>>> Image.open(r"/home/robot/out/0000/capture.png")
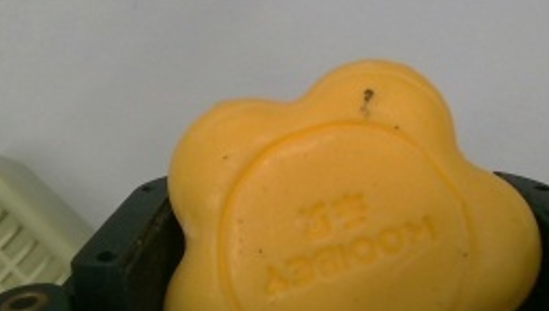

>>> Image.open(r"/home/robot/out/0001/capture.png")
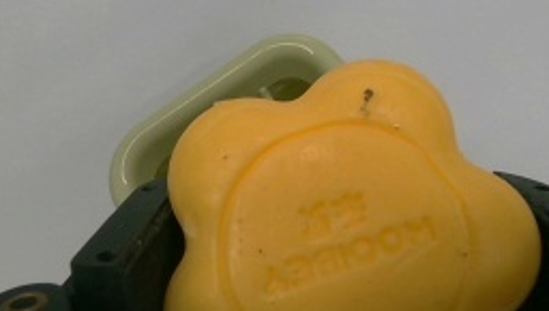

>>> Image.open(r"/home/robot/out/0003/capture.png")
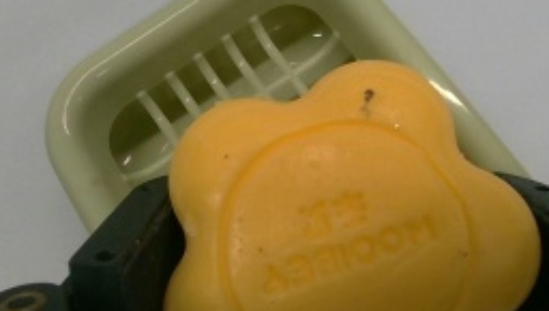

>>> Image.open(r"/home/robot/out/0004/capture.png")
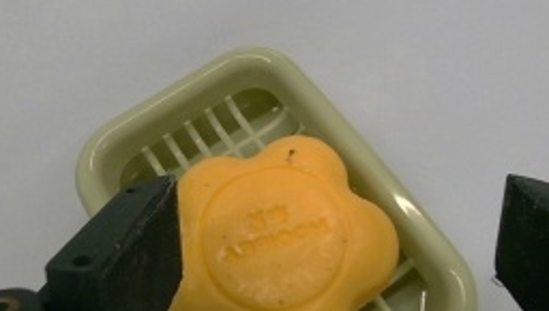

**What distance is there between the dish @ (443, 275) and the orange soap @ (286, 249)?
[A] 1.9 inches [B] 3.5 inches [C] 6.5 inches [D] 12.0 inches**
A

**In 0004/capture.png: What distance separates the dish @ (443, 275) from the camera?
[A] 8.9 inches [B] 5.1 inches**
B

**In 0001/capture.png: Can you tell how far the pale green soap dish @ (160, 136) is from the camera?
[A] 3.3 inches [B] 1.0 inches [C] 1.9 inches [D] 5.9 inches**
D

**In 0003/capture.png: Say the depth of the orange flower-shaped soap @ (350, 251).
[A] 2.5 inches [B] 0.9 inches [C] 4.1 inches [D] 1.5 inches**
A

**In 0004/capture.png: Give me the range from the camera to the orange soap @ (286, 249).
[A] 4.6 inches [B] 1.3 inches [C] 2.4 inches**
A

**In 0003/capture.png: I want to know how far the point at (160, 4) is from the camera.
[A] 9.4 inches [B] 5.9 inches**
B

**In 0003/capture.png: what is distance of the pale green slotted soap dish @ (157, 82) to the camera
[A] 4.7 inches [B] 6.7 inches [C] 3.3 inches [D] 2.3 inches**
A

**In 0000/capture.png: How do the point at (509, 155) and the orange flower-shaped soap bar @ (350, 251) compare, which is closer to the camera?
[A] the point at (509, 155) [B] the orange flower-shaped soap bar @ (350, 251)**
B

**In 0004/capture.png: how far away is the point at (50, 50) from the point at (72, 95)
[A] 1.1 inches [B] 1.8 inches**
A

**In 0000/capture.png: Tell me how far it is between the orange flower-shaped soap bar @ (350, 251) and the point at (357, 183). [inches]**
0.4 inches.

